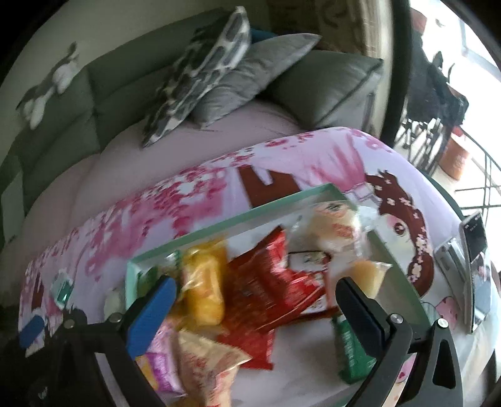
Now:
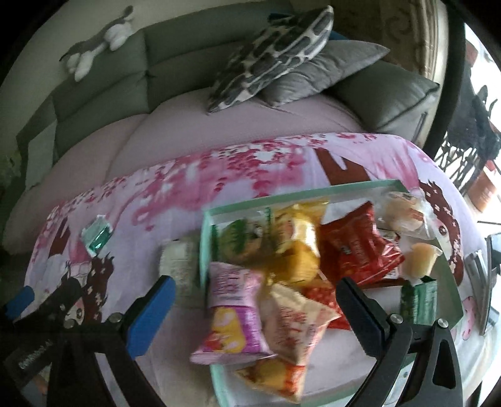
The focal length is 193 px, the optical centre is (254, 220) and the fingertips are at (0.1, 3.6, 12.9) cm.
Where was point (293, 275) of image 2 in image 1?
[196, 322]
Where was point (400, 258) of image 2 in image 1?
[318, 292]
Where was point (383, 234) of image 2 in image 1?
[304, 260]
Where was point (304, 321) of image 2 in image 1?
[205, 366]
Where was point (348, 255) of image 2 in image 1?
[249, 296]
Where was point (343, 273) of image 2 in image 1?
[248, 314]
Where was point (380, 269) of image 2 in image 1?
[291, 308]
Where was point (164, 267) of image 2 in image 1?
[106, 316]
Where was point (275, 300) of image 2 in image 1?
[180, 346]
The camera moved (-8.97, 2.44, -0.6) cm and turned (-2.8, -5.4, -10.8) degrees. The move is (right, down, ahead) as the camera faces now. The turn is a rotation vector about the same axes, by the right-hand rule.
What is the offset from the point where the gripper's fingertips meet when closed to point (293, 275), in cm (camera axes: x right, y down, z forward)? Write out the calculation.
In image 1: (196, 322)
Lens distortion: too large to triangulate
Depth ≈ 16.8 cm
Right of the camera ≈ 3.6 cm
Down from the camera ≈ 5.0 cm
Offset = (right, down, depth) - fingertips = (3.6, 5.0, 16.8) - (0.1, 3.6, 12.9) = (3.5, 1.4, 3.9) cm
Between the fingers? no
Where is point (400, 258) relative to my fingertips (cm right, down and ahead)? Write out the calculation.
In image 1: (318, 292)
Lens distortion: too large to triangulate
Depth ≈ 14.9 cm
Right of the camera ≈ 14.5 cm
Down from the camera ≈ 3.8 cm
Offset = (right, down, depth) - fingertips = (14.5, 3.8, 14.9) - (0.1, 3.6, 12.9) = (14.4, 0.2, 2.0) cm
Between the fingers? no
